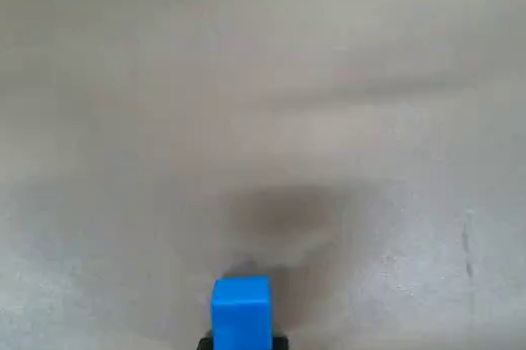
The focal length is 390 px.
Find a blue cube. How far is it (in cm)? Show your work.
Pixel: (241, 301)
Endpoints: (211, 315), (270, 313)
Size in pixels = sqrt((270 - 211)^2 + (315 - 313)^2) = 59 px
Real size ≈ 1.9 cm
Depth = focal length * real size / size in pixels = 390 * 1.9 / 59 = 12.6 cm
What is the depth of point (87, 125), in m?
0.139
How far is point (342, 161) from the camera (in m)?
0.139
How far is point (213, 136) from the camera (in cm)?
13.9
